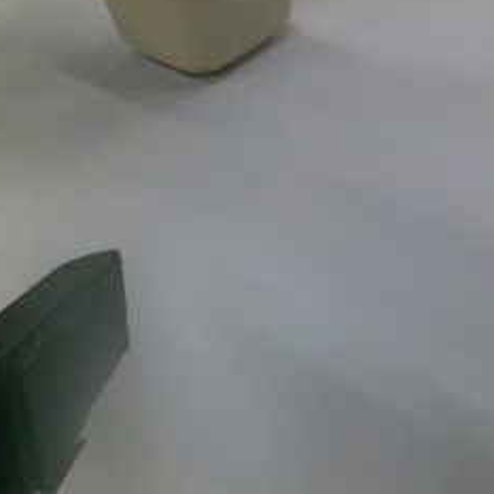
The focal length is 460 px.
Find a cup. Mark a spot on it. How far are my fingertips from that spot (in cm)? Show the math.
Where the fingertips would meet: at (321, 265), depth ≈ 11.2 cm
Cup: at (200, 24), depth ≈ 21.3 cm
Ahead = object depth − fingertip depth = 21.3 − 11.2 = 10.1 cm
Right of the fingertips ≈ -4.8 cm
Down from the fingertips ≈ -10.6 cm
Straight-line distance = √(ahead² + right² + down²) = √(10.1² + (-4.8)² + (-10.6)²) = 15.4 cm
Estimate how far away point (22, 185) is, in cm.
20.2
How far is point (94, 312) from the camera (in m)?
0.080
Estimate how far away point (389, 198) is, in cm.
17.4
